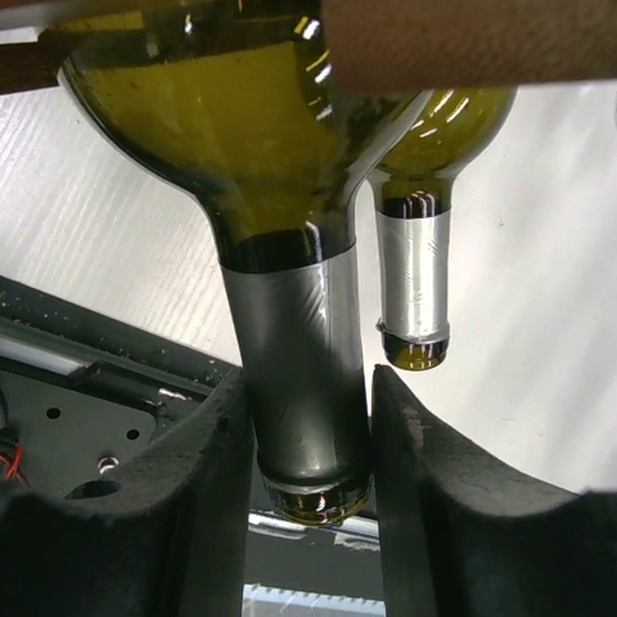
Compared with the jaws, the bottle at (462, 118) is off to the right.
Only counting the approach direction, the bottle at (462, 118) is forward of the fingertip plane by 8 centimetres.
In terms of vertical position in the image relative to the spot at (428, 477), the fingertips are further up.
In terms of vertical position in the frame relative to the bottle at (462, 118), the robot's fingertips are further down.
